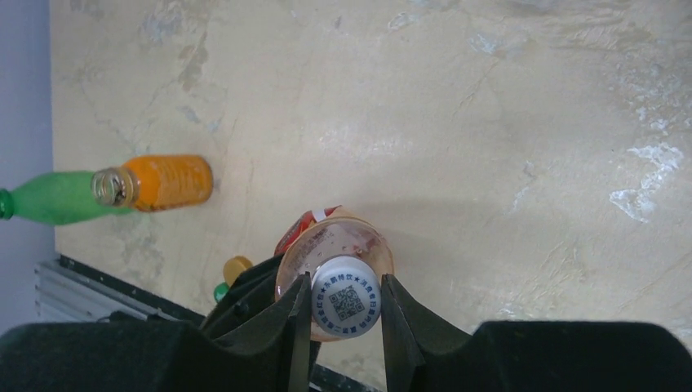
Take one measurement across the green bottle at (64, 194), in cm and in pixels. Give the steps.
True size: about 5.9 cm
Edges: (63, 172), (66, 224)
Size in the image = sqrt((66 - 63)^2 + (224 - 172)^2) = 52 px
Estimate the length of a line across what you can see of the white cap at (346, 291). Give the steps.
True size: about 3.1 cm
Edges: (346, 256), (346, 337)
Size in the image = 337 - 256 = 81 px
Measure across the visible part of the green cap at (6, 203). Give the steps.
True size: about 2.9 cm
Edges: (6, 190), (6, 219)
Size in the image = 219 - 190 = 29 px
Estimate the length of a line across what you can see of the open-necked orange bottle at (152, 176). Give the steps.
True size: about 5.8 cm
Edges: (152, 155), (152, 211)
Size in the image = 211 - 155 = 56 px
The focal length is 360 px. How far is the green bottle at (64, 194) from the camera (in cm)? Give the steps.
Depth = focal length * true size / size in the image = 360 * 5.9 / 52 = 40.8 cm
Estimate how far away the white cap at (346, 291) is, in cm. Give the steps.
Depth = focal length * true size / size in the image = 360 * 3.1 / 81 = 13.8 cm
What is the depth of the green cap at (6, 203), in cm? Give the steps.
Depth = focal length * true size / size in the image = 360 * 2.9 / 29 = 36.0 cm
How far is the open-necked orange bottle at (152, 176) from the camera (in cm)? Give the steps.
Depth = focal length * true size / size in the image = 360 * 5.8 / 56 = 37.3 cm
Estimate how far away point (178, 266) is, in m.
0.479
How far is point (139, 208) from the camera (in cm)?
36.7
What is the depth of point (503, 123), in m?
0.301
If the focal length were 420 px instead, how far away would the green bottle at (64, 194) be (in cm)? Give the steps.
Depth = focal length * true size / size in the image = 420 * 5.9 / 52 = 47.7 cm
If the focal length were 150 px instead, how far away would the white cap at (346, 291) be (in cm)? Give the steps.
Depth = focal length * true size / size in the image = 150 * 3.1 / 81 = 5.7 cm
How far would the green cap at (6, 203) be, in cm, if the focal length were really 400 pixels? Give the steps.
Depth = focal length * true size / size in the image = 400 * 2.9 / 29 = 40.0 cm
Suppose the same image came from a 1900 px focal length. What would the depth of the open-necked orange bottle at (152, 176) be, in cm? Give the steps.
Depth = focal length * true size / size in the image = 1900 * 5.8 / 56 = 196.8 cm
